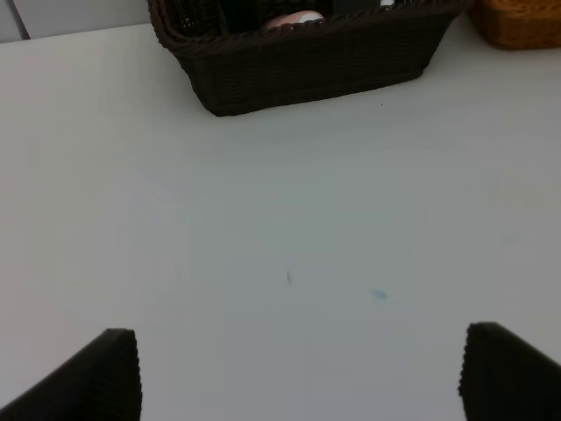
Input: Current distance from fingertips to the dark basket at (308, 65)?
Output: The gap is 39 cm.
